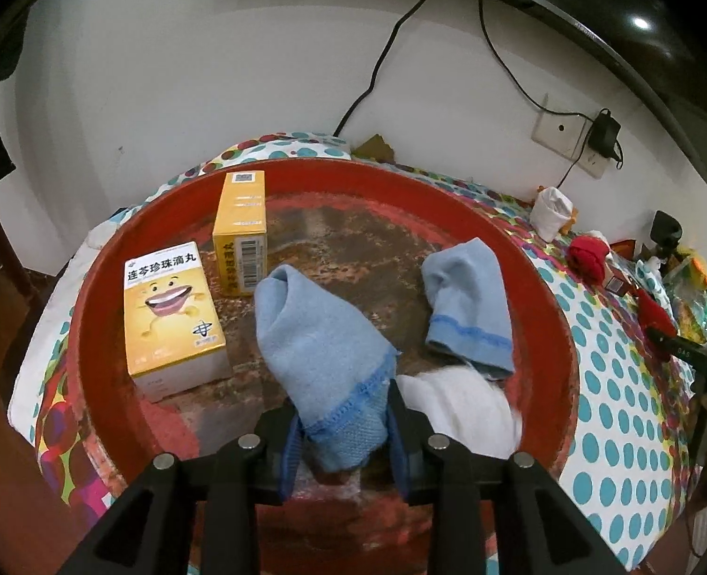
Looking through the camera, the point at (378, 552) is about 8.6 cm away.
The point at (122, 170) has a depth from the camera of 42.7 cm.
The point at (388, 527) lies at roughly 9.6 cm from the camera.
